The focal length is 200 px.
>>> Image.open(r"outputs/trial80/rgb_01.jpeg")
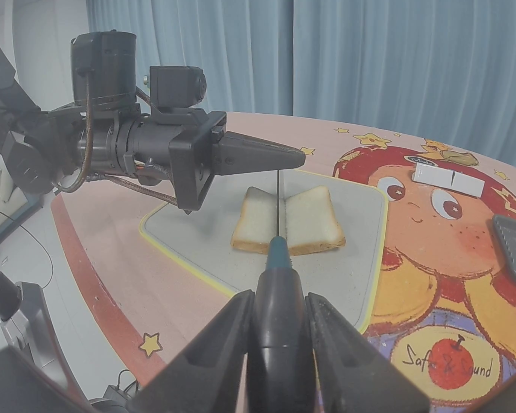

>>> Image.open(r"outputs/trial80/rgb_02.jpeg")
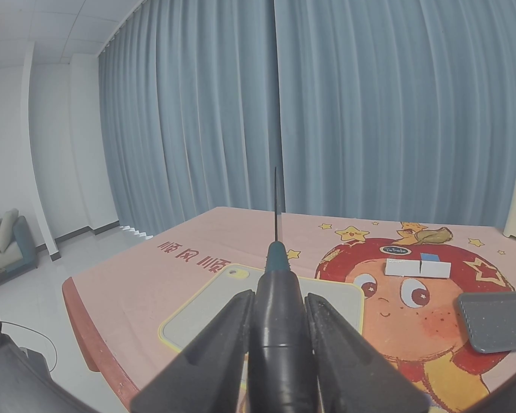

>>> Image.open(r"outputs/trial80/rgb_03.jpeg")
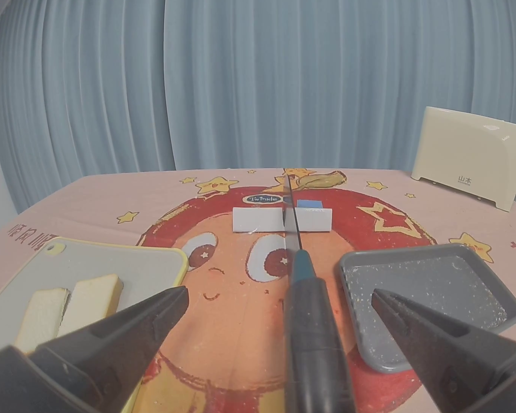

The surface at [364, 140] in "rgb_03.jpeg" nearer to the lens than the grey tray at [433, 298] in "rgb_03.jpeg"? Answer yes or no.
No.

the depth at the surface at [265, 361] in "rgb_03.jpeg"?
10.6 cm.

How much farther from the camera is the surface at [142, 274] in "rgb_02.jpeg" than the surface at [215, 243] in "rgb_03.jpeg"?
16.2 cm.

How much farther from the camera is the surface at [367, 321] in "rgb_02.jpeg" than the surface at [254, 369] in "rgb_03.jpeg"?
11.0 cm.

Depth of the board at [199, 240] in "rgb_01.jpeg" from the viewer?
19.6 cm.

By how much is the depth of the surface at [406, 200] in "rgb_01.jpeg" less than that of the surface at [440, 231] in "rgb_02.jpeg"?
16.0 cm.

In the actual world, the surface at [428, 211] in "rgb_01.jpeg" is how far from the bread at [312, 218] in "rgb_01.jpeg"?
15.4 cm.

